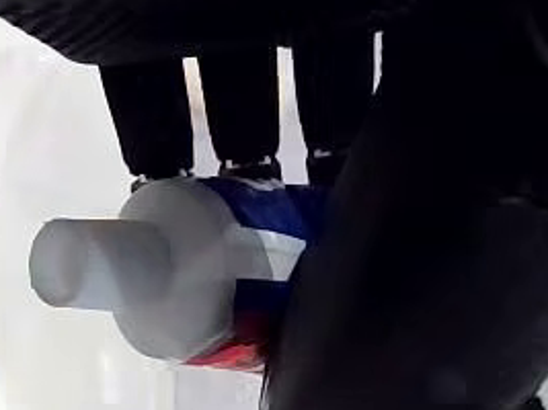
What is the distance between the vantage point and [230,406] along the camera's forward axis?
24.69 inches

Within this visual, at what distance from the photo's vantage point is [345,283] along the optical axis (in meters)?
0.059

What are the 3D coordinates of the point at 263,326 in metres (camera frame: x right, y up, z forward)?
(-0.002, -0.019, 0.094)

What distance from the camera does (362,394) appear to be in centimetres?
6.5

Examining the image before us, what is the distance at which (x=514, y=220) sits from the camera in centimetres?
4.8

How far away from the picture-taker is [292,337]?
0.071m

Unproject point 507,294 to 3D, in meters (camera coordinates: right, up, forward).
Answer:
(0.020, -0.008, 0.053)

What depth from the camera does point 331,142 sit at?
134 millimetres

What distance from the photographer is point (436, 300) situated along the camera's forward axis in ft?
0.181

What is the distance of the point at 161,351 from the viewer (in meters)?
0.096

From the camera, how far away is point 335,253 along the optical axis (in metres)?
0.061
